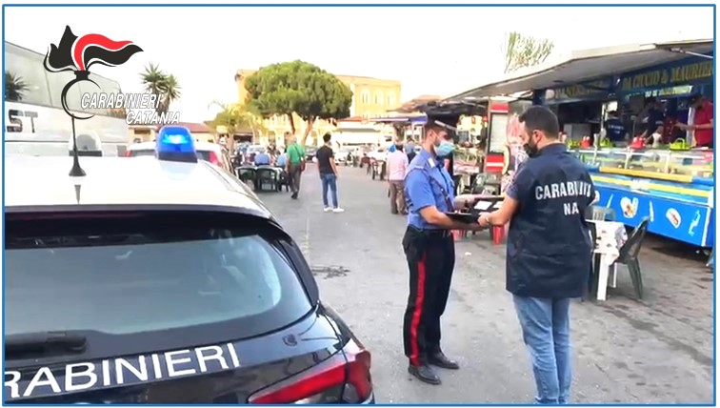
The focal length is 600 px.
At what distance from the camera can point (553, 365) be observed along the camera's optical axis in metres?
3.27

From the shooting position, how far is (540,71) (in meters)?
10.6

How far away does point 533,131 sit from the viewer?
323 centimetres

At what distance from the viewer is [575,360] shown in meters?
4.38

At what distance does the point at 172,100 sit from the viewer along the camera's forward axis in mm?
37250

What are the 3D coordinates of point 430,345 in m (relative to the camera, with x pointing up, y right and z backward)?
(-0.99, 0.50, -4.25)

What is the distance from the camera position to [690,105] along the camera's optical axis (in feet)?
33.9

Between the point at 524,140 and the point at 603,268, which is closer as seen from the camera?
the point at 524,140

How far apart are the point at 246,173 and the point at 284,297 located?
54.6 ft

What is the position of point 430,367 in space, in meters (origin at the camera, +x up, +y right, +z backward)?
(-1.13, 0.49, -4.18)

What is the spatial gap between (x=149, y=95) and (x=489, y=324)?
26.2 meters

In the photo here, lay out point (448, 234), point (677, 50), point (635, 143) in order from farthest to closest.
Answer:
point (635, 143), point (677, 50), point (448, 234)

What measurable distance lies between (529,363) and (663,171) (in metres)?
5.13

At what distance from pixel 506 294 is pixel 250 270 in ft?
15.2

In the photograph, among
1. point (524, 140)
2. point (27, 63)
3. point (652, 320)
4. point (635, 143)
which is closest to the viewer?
point (524, 140)

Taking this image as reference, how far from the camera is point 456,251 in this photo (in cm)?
854

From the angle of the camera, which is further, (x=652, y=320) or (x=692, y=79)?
(x=692, y=79)

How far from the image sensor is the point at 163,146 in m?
4.31

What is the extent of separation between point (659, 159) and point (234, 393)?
822 centimetres

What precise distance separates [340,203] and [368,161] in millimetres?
19122

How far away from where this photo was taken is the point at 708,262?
24.7 ft

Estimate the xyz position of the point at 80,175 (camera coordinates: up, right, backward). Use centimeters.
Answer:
(11, -106, -229)

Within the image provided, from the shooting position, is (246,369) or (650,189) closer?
(246,369)
